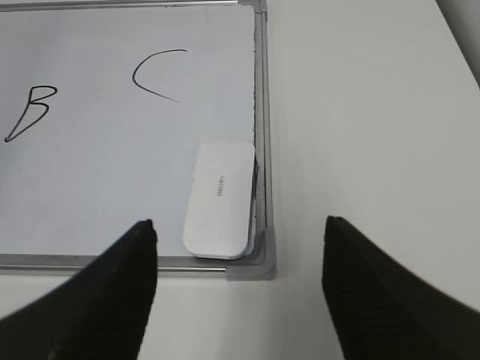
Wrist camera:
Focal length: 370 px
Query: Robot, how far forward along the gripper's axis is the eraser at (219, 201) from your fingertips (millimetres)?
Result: Estimated 202 mm.
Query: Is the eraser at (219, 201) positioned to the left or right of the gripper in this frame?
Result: For the eraser at (219, 201), it's left.
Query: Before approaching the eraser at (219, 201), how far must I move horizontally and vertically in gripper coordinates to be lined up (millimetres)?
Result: Go 14 mm to the left and 100 mm down.
